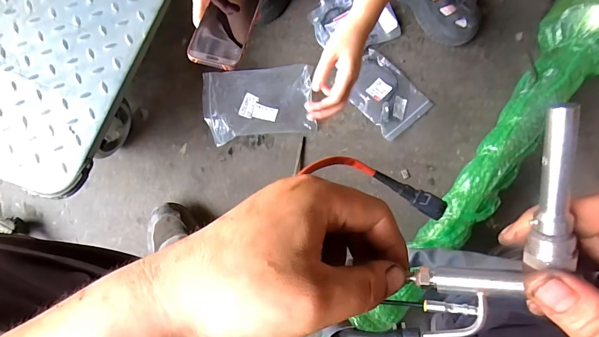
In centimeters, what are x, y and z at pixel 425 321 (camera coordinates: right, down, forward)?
(23.8, 29.1, 68.9)

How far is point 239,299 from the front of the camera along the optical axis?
6.33 inches

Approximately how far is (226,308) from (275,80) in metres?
0.664

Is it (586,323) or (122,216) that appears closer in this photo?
(586,323)

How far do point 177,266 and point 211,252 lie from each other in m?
0.017

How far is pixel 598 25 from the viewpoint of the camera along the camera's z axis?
2.353 ft

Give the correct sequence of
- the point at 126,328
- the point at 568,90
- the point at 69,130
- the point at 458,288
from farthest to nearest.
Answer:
the point at 568,90, the point at 69,130, the point at 458,288, the point at 126,328

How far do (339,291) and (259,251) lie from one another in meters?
0.044

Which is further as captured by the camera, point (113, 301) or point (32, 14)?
point (32, 14)

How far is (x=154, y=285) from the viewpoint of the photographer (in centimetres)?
16.2

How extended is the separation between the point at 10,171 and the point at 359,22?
0.566 meters

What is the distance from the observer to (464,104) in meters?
0.806

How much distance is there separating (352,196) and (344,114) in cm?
59.7

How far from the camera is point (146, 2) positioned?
62.5cm

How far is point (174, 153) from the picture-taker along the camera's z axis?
29.37 inches

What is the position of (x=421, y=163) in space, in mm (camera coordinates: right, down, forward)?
(255, -11, 766)

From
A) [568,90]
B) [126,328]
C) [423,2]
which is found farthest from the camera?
[423,2]

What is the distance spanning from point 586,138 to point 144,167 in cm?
95.7

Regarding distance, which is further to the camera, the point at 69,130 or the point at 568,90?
the point at 568,90

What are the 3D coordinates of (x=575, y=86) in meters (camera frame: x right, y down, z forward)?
(0.515, -0.154, 0.698)

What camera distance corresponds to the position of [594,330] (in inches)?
6.58

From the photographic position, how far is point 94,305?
0.158 meters

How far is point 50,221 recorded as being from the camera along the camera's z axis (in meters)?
0.685
